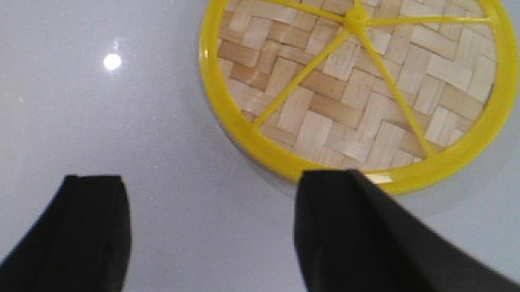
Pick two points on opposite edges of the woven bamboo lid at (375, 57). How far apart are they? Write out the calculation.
Real size ≈ 21.8 cm
Opposite edges: (202, 37), (517, 74)
Size in the image = √((517 − 202)² + (74 − 37)²) = 317 px
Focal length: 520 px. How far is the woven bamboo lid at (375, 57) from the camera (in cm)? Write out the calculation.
Distance from the camera = focal length × real size / size in the image = 520 × 21.8 / 317 = 35.8 cm
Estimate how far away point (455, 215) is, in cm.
34.1
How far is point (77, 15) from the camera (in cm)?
44.5
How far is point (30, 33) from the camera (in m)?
0.442
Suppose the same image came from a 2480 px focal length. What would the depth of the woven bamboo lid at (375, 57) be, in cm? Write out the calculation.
Distance from the camera = focal length × real size / size in the image = 2480 × 21.8 / 317 = 170.5 cm
